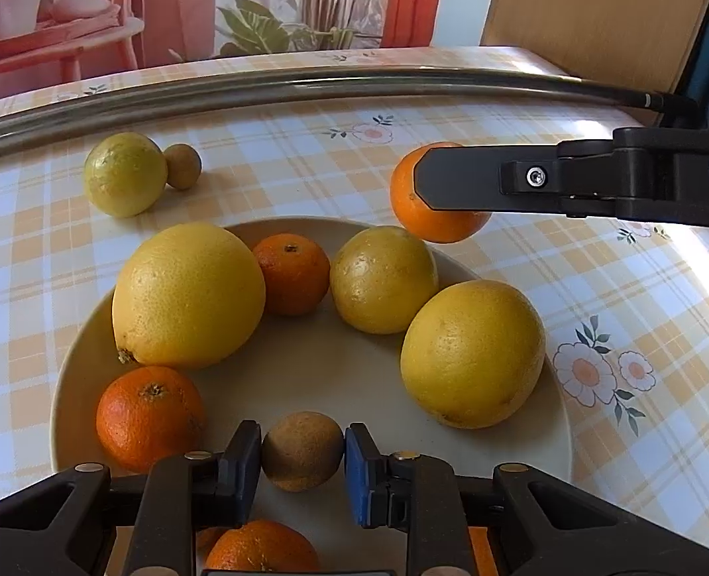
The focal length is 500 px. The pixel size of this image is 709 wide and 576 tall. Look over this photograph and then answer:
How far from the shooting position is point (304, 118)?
0.365 m

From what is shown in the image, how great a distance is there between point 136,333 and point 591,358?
0.720 feet

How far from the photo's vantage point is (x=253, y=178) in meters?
0.300

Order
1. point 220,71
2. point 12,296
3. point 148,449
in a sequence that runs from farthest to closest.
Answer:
1. point 220,71
2. point 12,296
3. point 148,449

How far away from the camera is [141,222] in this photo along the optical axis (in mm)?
256

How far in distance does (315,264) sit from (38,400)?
0.437 feet

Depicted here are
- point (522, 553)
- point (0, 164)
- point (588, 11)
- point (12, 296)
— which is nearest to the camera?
point (522, 553)

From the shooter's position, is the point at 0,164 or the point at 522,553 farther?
the point at 0,164

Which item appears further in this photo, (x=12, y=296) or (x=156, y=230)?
(x=156, y=230)

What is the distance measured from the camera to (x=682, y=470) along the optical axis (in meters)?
0.201

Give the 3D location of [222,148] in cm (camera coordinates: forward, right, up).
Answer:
(32.0, -8.8, 9.6)

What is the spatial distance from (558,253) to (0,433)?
12.63 inches

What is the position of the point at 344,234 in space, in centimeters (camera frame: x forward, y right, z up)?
(23.4, -0.4, 2.5)

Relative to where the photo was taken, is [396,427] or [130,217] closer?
[396,427]

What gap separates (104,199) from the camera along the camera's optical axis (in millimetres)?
234

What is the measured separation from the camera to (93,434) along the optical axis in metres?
0.147

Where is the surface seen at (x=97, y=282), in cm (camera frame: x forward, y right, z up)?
(22.2, -12.7, 0.4)

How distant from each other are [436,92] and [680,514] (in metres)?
0.384

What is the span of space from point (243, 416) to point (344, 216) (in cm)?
14.5

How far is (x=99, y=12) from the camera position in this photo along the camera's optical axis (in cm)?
57.7

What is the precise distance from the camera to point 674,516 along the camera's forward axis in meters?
0.184

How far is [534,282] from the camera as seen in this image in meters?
0.276
